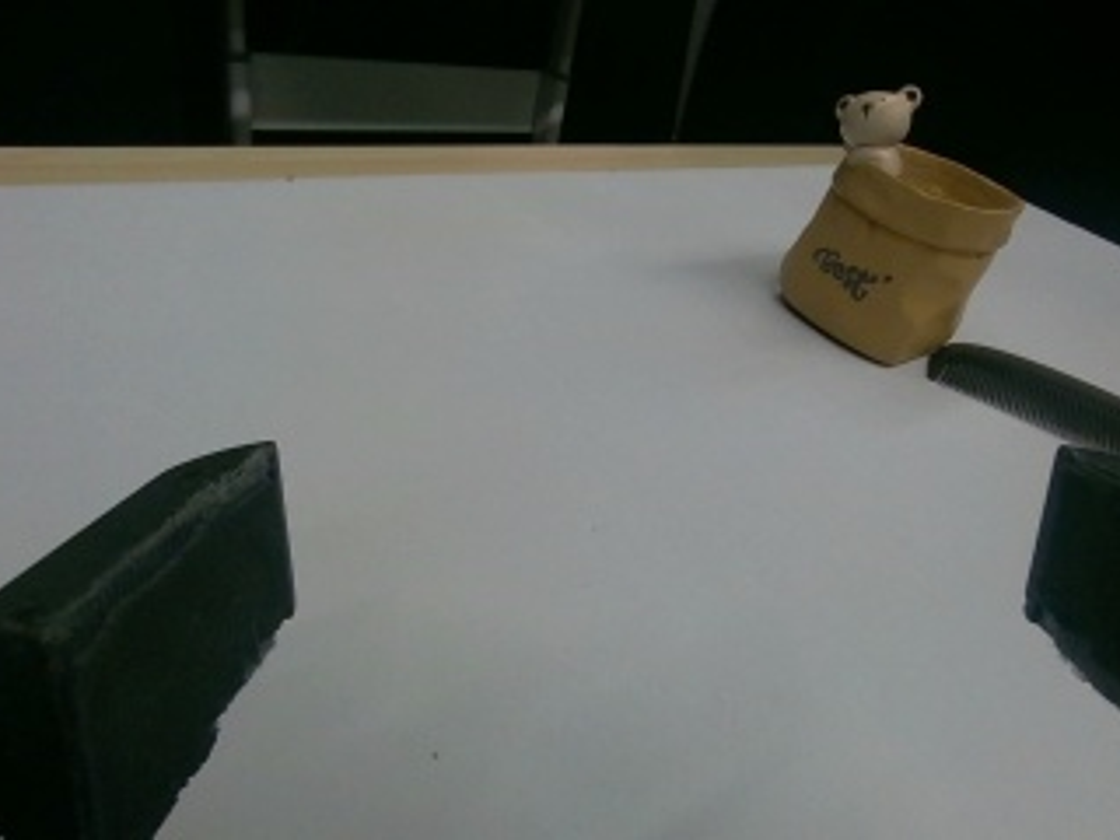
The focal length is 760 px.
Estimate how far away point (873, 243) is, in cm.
32.2
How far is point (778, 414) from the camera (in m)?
0.30
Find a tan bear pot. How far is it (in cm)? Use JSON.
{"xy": [887, 257], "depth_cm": 31.9}
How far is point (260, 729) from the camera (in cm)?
15.7
